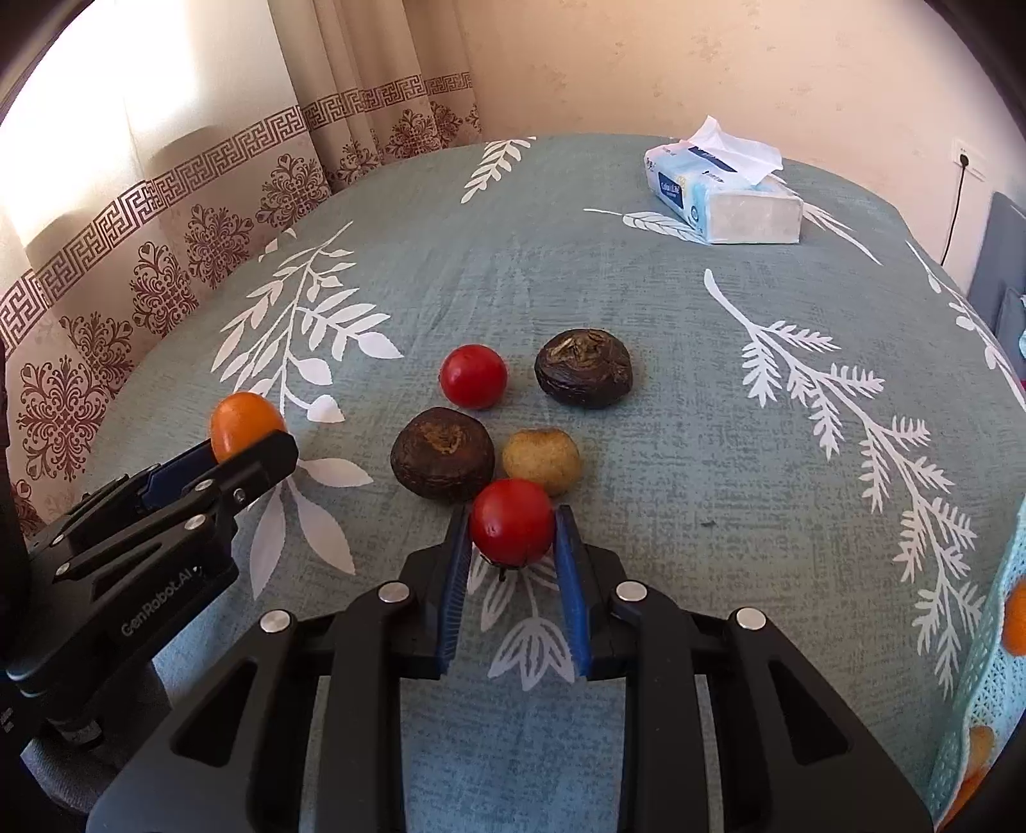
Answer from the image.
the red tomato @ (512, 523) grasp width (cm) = 2.5
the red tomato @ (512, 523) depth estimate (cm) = 10.8
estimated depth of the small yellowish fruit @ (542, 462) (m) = 0.134
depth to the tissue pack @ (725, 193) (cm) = 20.4
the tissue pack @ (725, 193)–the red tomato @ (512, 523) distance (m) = 0.252
